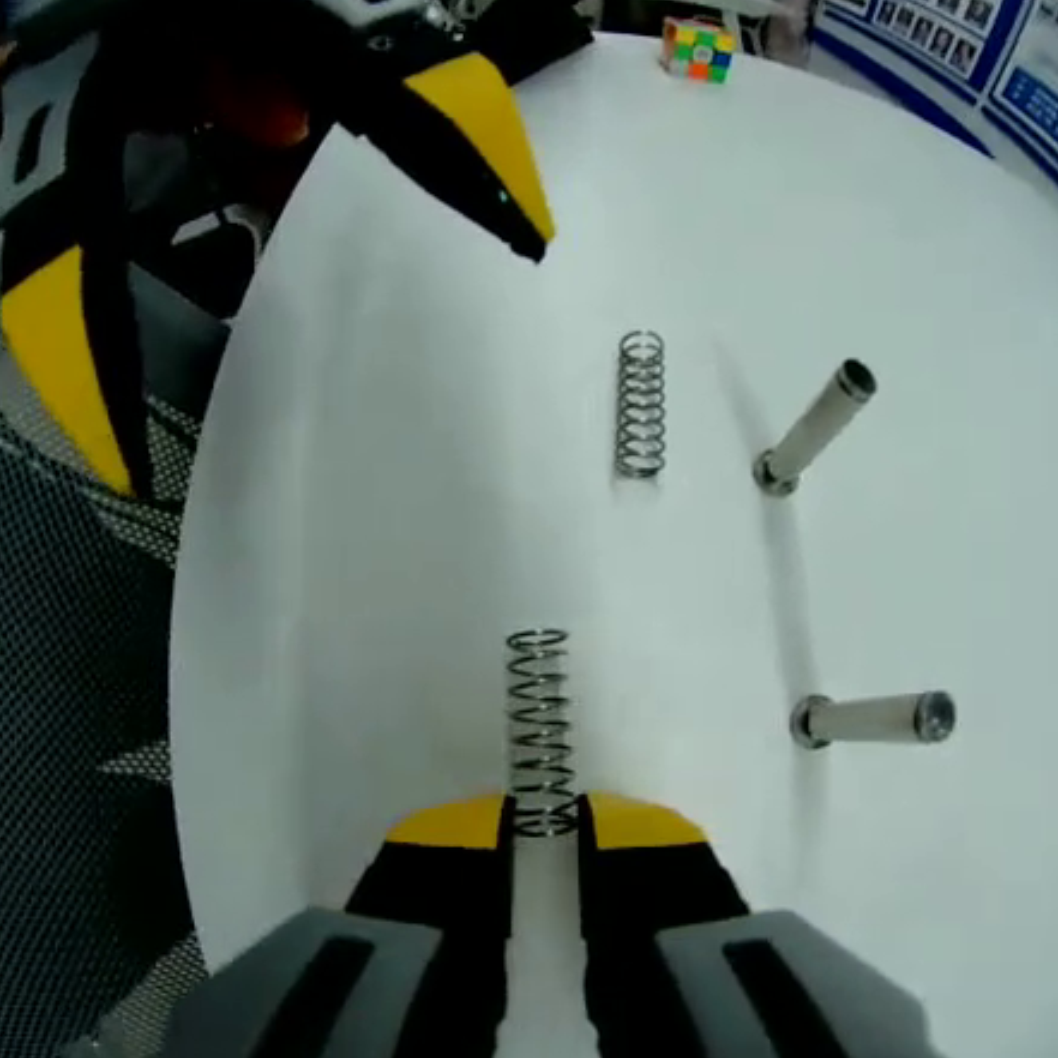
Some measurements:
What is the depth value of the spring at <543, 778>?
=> roughly 12.9 cm
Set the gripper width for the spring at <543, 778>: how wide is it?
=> roughly 1.6 cm
